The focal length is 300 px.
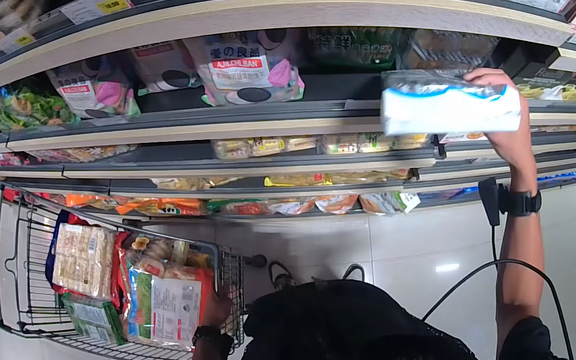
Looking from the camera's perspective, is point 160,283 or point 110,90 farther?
point 160,283

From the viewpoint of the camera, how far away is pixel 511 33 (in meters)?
0.235

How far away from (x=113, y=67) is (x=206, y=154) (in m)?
0.363

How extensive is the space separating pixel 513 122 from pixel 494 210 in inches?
6.50

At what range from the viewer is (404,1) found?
0.731 feet

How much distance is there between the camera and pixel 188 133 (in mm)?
576

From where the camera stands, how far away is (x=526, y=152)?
292 mm

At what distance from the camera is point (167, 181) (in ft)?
3.209

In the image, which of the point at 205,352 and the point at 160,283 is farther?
the point at 160,283

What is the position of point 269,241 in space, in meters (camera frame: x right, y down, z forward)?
(-0.096, 0.311, 1.508)

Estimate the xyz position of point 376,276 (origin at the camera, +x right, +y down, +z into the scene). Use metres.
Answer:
(0.428, 0.494, 1.406)

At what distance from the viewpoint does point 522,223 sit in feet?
1.025

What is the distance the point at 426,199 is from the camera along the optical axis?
4.032 feet

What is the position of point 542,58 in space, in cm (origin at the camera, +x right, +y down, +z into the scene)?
(37.0, -16.9, 29.3)

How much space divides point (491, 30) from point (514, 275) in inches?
12.89

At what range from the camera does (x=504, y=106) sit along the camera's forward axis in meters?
0.250

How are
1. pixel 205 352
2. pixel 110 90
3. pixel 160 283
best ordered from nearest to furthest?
pixel 110 90 < pixel 205 352 < pixel 160 283

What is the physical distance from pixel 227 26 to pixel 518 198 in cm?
41.2

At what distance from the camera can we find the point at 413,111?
0.282 metres

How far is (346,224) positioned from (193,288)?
910 millimetres

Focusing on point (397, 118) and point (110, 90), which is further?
point (110, 90)

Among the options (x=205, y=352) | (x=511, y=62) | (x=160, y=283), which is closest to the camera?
(x=511, y=62)

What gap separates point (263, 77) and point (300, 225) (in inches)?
45.26
